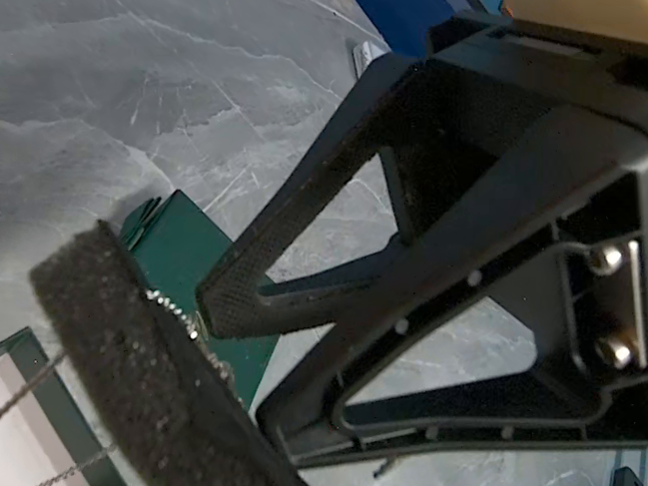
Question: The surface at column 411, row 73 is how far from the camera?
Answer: 17.4 centimeters

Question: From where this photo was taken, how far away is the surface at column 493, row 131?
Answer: 15.8 centimeters

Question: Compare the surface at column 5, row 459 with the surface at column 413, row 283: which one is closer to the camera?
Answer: the surface at column 413, row 283

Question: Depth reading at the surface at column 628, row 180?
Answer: 11.9 centimeters

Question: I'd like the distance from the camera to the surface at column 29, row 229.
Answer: 29.5 centimeters

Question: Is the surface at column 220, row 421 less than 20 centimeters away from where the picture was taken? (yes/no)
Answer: yes

